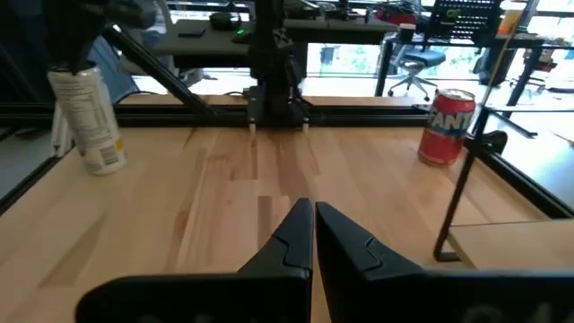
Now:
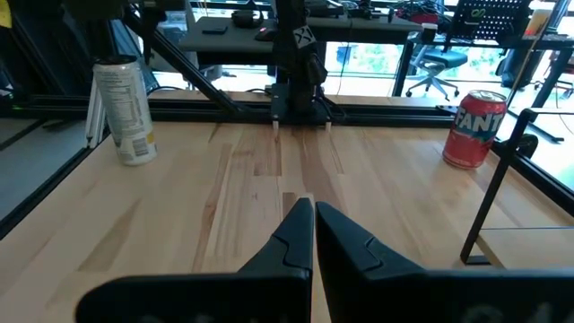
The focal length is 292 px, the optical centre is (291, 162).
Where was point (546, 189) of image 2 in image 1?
[516, 184]
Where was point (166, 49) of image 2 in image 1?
[136, 54]
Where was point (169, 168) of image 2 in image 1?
[141, 175]
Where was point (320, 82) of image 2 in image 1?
[297, 84]
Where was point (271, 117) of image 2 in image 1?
[247, 120]
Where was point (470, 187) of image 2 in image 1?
[444, 185]
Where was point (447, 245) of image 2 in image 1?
[420, 243]
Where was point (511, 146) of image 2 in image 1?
[475, 144]
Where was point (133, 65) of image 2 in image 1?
[94, 71]
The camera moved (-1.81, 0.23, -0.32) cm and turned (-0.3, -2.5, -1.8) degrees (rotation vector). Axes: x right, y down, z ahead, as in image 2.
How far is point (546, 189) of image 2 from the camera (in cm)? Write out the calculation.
Same point in image 1: (516, 184)
Lens distortion: small
Corrected for the turn = (516, 184) rotated by (0.3, 2.5, 1.8) degrees = (536, 191)
Disparity in x = 536 - 546 = -10 px
Pixels from centre = 536 - 291 = 245 px
Depth = (focal length * move right - pixels from centre * move ahead) / disparity = (292 * (-1.81) - 245 * (-0.32)) / (-10) = (-528.52 - (-78.4)) / (-10) = -450.12 / (-10) = 45.0 cm
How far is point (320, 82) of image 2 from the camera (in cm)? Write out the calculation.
Same point in image 1: (297, 84)
Lens distortion: small
Corrected for the turn = (297, 84) rotated by (0.3, 2.5, 1.8) degrees = (312, 83)
Disparity in x = 312 - 320 = -8 px, too small to triangulate
Depth: about 56.3 cm
